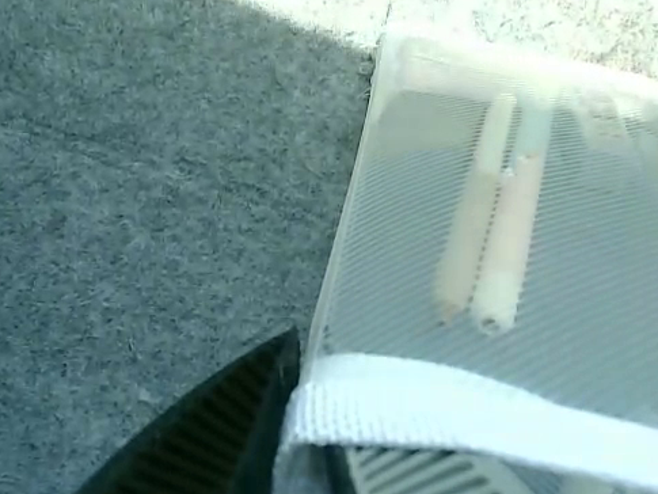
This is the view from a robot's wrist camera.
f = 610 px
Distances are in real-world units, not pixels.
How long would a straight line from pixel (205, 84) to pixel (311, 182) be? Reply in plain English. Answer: It comes to 2.5 inches.
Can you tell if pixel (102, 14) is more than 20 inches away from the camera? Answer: no
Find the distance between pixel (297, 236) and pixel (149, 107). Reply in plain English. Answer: It comes to 3.3 inches.
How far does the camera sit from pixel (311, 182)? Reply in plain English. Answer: Around 10.6 inches.
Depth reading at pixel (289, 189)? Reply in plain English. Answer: It's roughly 10.6 inches from the lens.
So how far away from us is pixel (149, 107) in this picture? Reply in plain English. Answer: I'd say 10.5 inches.
